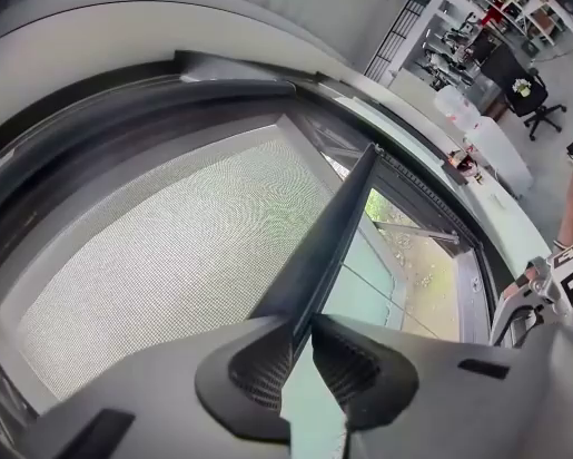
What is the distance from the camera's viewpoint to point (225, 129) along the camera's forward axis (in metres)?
0.340

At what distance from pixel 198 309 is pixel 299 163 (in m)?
0.458

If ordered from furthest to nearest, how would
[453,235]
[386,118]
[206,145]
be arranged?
[386,118], [453,235], [206,145]

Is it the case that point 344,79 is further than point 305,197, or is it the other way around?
point 344,79

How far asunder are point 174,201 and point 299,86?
472 mm

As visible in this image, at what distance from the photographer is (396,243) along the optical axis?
21.68 inches

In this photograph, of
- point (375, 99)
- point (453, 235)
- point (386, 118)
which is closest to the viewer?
point (453, 235)

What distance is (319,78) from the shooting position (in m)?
1.618

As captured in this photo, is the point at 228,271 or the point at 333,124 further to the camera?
the point at 333,124

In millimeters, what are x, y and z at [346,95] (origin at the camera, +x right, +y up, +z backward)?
(642, 1519, -1525)

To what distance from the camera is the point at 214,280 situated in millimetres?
265

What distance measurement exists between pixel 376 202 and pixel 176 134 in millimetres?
569

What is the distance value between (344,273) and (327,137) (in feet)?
1.336

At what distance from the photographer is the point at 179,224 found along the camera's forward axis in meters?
0.265

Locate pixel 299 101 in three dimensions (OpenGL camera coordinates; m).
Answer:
(0.033, 0.382, -0.433)

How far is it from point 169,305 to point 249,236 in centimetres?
18.4

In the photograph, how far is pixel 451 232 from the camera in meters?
0.397

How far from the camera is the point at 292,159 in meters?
0.485

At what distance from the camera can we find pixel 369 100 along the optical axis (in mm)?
1564

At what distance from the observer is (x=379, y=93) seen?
1.950 m

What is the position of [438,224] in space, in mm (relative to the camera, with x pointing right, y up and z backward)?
(484, 19, -414)

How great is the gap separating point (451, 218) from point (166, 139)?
2.342 ft
